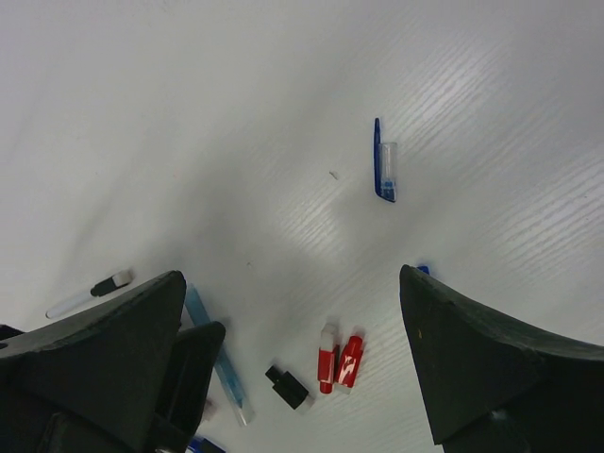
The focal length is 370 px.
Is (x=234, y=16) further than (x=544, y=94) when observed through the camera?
Yes

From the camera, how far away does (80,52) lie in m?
0.292

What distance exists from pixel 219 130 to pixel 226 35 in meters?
0.063

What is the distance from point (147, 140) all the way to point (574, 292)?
0.300 meters

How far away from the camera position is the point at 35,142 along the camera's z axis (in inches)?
12.75

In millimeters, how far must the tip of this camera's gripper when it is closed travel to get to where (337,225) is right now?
102

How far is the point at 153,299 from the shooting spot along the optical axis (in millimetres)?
119

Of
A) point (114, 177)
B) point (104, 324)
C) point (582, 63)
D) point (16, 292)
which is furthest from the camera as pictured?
point (16, 292)

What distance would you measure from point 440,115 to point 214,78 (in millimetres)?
152

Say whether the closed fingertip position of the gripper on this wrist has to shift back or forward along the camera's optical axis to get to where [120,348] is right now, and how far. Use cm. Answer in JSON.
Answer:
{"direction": "back", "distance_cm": 5.2}

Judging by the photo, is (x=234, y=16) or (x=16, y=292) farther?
(x=16, y=292)

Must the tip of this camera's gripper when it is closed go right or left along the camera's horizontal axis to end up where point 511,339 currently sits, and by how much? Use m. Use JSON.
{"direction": "right", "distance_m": 0.048}

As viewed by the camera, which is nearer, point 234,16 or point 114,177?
point 234,16

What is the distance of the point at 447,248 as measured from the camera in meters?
0.225

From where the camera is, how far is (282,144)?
0.249 metres

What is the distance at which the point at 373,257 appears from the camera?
241 millimetres

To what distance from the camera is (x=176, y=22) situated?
0.855 ft

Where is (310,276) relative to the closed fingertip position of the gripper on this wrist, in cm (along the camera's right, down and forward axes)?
(0.9, 1.3, 10.8)

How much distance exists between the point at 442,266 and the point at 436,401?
0.130 m

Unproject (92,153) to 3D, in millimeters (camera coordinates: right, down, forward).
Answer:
(-174, -63, 305)

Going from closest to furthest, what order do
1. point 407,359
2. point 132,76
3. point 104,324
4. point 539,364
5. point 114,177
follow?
point 539,364 → point 104,324 → point 407,359 → point 132,76 → point 114,177

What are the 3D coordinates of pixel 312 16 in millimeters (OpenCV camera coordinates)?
(6, -132, 229)

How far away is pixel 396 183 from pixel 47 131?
0.973ft

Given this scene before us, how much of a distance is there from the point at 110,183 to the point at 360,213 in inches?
8.12

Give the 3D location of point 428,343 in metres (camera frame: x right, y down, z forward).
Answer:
(0.039, 0.035, 0.115)

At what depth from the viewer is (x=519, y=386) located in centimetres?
6.6

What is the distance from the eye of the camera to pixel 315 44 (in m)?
0.232
